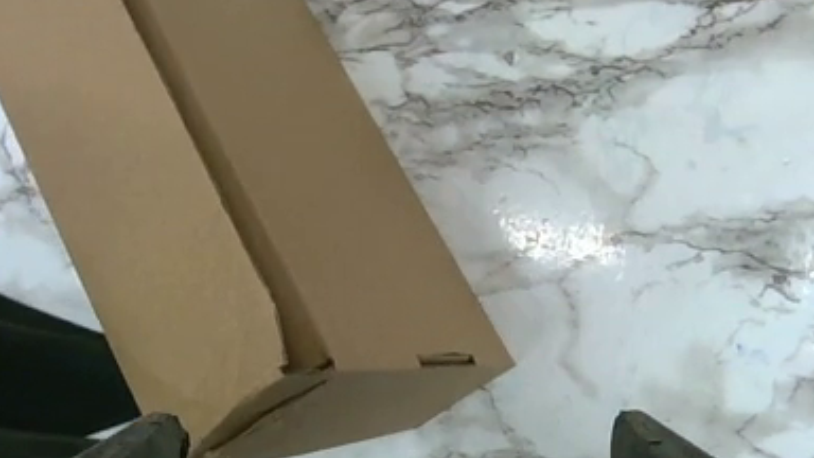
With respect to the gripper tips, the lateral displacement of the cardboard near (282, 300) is 0.032 m left.
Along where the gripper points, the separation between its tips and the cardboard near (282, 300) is 0.066 m.
